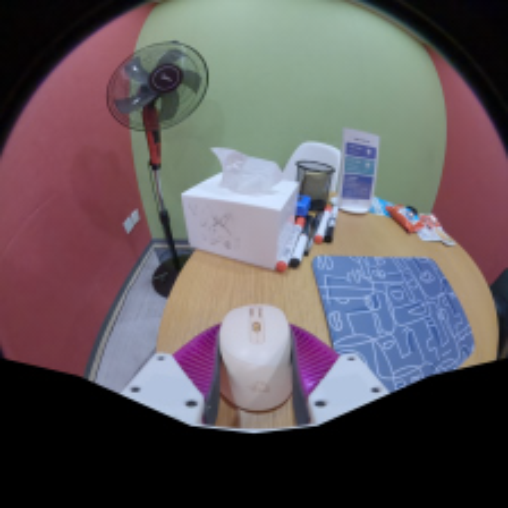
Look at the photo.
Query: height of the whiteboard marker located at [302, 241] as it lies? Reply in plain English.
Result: The whiteboard marker located at [302, 241] stands 0.016 meters high.
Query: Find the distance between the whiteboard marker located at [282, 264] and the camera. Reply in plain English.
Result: Along the camera's viewing axis, the whiteboard marker located at [282, 264] is 0.266 meters out.
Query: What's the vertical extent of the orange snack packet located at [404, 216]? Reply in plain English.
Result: As it sits, the orange snack packet located at [404, 216] is 0.032 meters tall.
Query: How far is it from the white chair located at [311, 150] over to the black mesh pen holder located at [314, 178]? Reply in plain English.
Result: Measured point to point, the white chair located at [311, 150] and the black mesh pen holder located at [314, 178] are 0.588 meters apart.
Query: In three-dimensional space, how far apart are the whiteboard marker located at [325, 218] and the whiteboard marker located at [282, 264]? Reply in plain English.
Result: Measured in 3D, the distance from the whiteboard marker located at [325, 218] to the whiteboard marker located at [282, 264] is 0.168 meters.
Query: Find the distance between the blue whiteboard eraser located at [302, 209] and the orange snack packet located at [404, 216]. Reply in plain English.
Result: The Euclidean distance from the blue whiteboard eraser located at [302, 209] to the orange snack packet located at [404, 216] measures 0.293 meters.
